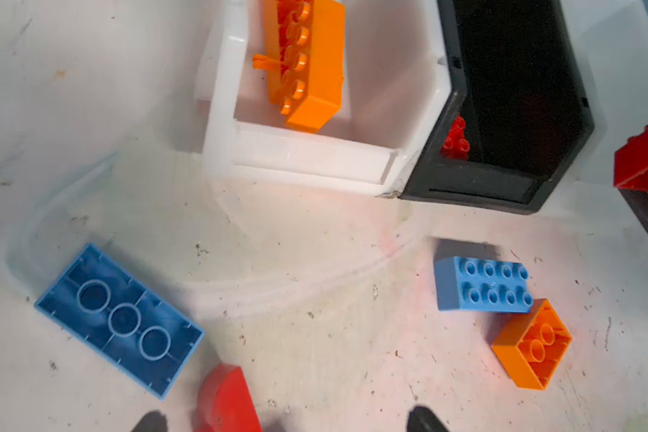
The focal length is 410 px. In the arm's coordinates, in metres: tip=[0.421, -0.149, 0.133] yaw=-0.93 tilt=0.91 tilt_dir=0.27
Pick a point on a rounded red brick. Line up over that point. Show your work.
Rounded red brick: at (230, 429)
Going straight down, the gripper lands at: (182, 381)
Error right in the picture ≈ 0.017 m
Error up in the picture ≈ -0.016 m
Picture right, in the arm's axes = (cos(yaw), sin(yaw)) = (cos(-0.93), sin(-0.93)) = (0.598, -0.802)
Picture up, in the arm's axes = (-sin(yaw), cos(yaw)) = (0.802, 0.598)
Move = error right · picture right + error up · picture up = 0.017 · (0.598, -0.802) + (-0.016) · (0.802, 0.598) = (-0.003, -0.023) m
Target = tip + move = (0.421, -0.149) + (-0.003, -0.023) = (0.418, -0.172) m
Length of the move = √((-0.003)² + (-0.023)²) = 0.023 m
Lined up already (within 0.02 m)? 0.023 ≥ 0.02, so no
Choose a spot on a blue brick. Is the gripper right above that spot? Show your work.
Blue brick: at (482, 284)
Going straight down, the gripper lands at: (182, 381)
Error right in the picture ≈ 0.186 m
Error up in the picture ≈ 0.049 m
Picture right, in the arm's axes = (cos(yaw), sin(yaw)) = (cos(-0.93), sin(-0.93)) = (0.598, -0.802)
Picture up, in the arm's axes = (-sin(yaw), cos(yaw)) = (0.802, 0.598)
Move = error right · picture right + error up · picture up = 0.186 · (0.598, -0.802) + 0.049 · (0.802, 0.598) = (0.151, -0.120) m
Target = tip + move = (0.421, -0.149) + (0.151, -0.120) = (0.572, -0.269) m
Length of the move = √(0.151² + (-0.120)²) = 0.193 m
Lined up (within 0.02 m)? 0.193 ≥ 0.02, so no
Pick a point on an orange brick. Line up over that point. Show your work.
Orange brick: at (533, 346)
Going straight down, the gripper lands at: (182, 381)
Error right in the picture ≈ 0.227 m
Error up in the picture ≈ 0.013 m
Picture right, in the arm's axes = (cos(yaw), sin(yaw)) = (cos(-0.93), sin(-0.93)) = (0.598, -0.802)
Picture up, in the arm's axes = (-sin(yaw), cos(yaw)) = (0.802, 0.598)
Move = error right · picture right + error up · picture up = 0.227 · (0.598, -0.802) + 0.013 · (0.802, 0.598) = (0.146, -0.174) m
Target = tip + move = (0.421, -0.149) + (0.146, -0.174) = (0.567, -0.323) m
Length of the move = √(0.146² + (-0.174)²) = 0.227 m
Lined up already (within 0.02 m)? 0.227 ≥ 0.02, so no
